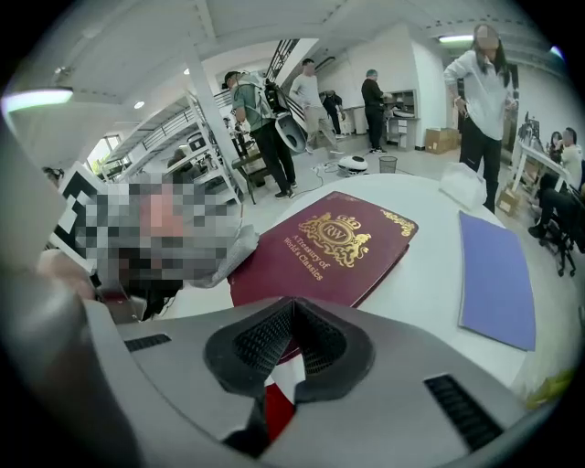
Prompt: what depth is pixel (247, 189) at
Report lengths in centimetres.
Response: Close to 247.2 centimetres.

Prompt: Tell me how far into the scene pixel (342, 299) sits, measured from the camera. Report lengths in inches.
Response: Estimated at 4.6 inches.

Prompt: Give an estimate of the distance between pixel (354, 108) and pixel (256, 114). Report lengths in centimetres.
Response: Approximately 308.6 centimetres.

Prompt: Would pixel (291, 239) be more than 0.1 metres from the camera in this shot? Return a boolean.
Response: True

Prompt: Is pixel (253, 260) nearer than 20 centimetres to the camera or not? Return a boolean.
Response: True

